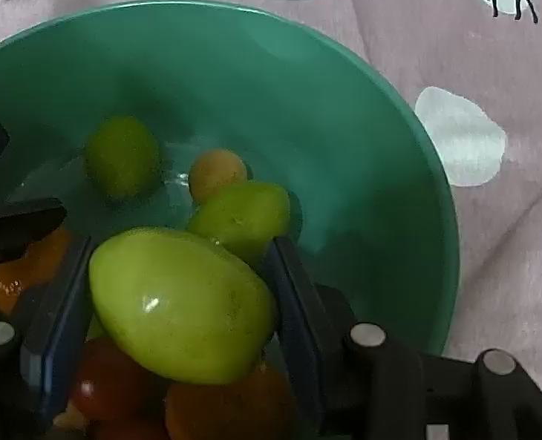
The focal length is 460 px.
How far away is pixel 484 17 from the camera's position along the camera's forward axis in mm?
310

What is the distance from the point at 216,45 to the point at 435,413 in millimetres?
166

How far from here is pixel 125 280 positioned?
9.4 centimetres

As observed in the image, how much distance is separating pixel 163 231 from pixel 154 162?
9.8 cm

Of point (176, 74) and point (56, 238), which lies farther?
point (176, 74)

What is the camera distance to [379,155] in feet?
0.53

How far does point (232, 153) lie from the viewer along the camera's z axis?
207 millimetres

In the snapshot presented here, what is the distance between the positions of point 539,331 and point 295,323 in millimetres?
162

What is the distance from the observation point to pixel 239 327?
0.10m

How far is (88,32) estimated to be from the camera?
0.18 metres

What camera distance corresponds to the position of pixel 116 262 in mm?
96

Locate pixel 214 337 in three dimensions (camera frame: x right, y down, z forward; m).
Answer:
(-0.011, 0.025, 0.092)

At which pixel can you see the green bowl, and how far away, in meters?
[407, 168], 0.146 meters

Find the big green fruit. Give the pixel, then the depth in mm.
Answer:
(182, 306), 92 mm

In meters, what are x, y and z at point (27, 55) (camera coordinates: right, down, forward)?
(-0.107, -0.071, 0.171)

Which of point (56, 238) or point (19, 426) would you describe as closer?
point (19, 426)

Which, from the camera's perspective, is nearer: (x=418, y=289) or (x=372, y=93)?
(x=418, y=289)

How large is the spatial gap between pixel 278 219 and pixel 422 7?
0.775 ft

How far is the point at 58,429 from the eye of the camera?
0.14 m
